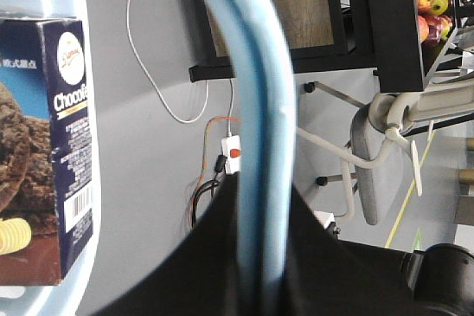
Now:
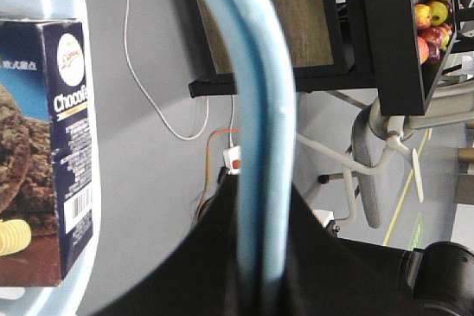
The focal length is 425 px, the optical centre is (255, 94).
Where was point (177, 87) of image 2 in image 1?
[178, 69]
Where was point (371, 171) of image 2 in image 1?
[369, 165]
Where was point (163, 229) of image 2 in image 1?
[158, 211]
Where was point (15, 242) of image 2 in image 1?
moved
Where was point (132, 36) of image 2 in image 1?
[135, 13]
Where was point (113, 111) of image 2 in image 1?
[113, 84]
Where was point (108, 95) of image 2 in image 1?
[108, 68]
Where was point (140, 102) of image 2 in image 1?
[140, 79]
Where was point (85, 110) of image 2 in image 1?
moved
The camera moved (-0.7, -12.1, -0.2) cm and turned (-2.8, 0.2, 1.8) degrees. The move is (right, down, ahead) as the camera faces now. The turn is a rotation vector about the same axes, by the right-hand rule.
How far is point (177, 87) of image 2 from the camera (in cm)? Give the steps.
Same point in image 1: (178, 69)
Lens distortion: small
With the camera's turn undone = (178, 69) rotated by (2.8, -0.2, -1.8) degrees = (175, 51)
Shift in y = 51 - 87 = -36 px
Pixels from centre = 51 - 94 = -43 px
Depth = (focal length * move down - pixels from centre * move ahead) / shift = (425 * (-12.1) - (-43) * (-0.2)) / (-36) = (-5142.5 - 8.6) / (-36) = -5151.1 / (-36) = 143.1 cm
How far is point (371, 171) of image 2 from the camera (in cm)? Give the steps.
Same point in image 1: (369, 165)
Lens distortion: small
With the camera's turn undone = (369, 165) rotated by (2.8, -0.2, -1.8) degrees = (368, 140)
Shift in y = 140 - 171 = -31 px
Pixels from centre = 140 - 94 = 46 px
Depth = (focal length * move down - pixels from centre * move ahead) / shift = (425 * (-12.1) - 46 * (-0.2)) / (-31) = (-5142.5 - (-9.2)) / (-31) = -5133.3 / (-31) = 165.6 cm
